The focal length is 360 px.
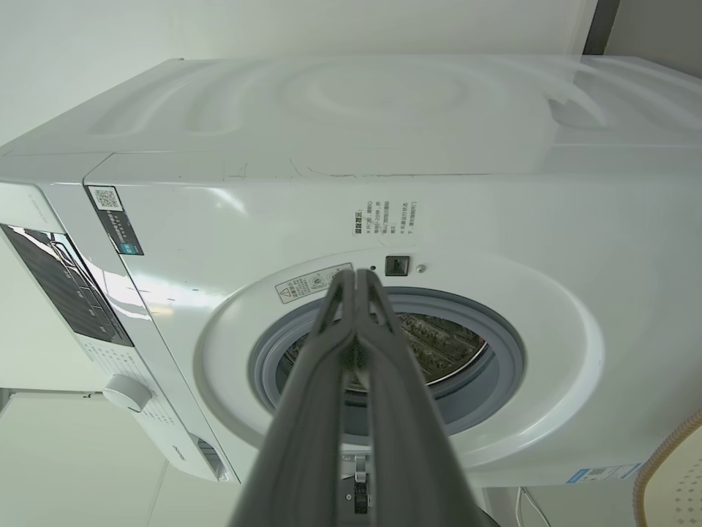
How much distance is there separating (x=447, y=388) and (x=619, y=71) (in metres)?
0.593

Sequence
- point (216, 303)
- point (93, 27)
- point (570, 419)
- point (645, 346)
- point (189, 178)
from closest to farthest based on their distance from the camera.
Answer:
point (189, 178), point (216, 303), point (645, 346), point (570, 419), point (93, 27)

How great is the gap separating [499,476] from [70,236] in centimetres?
70.3

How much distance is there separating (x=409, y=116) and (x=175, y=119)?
0.244 metres

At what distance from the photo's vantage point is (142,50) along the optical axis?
0.741 m

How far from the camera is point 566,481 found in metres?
0.638

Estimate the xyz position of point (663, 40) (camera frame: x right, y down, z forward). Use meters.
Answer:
(0.534, -0.380, 0.583)

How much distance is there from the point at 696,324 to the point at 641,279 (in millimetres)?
120

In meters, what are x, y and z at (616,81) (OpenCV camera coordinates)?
(0.386, -0.264, 0.507)

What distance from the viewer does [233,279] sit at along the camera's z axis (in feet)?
1.069

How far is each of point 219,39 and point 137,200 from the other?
2.067 ft

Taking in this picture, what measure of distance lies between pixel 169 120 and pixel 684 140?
494 millimetres

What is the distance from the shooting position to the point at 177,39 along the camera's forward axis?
732 mm

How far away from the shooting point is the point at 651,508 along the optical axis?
0.457 meters

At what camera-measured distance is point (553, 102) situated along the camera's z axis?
410mm

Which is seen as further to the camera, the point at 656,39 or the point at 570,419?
the point at 656,39

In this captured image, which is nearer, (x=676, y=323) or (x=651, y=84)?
(x=676, y=323)

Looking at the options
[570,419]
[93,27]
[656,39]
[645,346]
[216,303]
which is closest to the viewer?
[216,303]

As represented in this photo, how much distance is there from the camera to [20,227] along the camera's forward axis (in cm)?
30.5

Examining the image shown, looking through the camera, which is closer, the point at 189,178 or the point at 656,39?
the point at 189,178

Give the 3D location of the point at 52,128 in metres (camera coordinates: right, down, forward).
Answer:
(-0.304, -0.138, 0.355)

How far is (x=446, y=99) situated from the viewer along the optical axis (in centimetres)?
42.3

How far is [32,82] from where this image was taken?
772 millimetres
